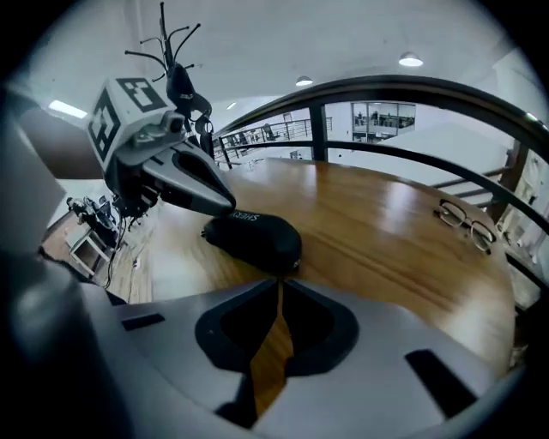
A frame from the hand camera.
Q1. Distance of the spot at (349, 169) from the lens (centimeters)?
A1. 36.0 centimetres

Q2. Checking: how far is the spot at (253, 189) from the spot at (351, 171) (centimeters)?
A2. 29.6 centimetres

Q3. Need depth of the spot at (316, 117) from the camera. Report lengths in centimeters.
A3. 44.3 centimetres

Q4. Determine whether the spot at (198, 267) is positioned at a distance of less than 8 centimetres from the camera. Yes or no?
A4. No

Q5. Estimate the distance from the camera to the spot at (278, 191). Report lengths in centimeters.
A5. 32.3 centimetres

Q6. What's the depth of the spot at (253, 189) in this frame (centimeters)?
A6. 36.4 centimetres

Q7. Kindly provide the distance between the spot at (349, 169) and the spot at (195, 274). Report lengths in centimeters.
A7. 46.3 centimetres

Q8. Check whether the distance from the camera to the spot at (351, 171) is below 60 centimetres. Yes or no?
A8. Yes

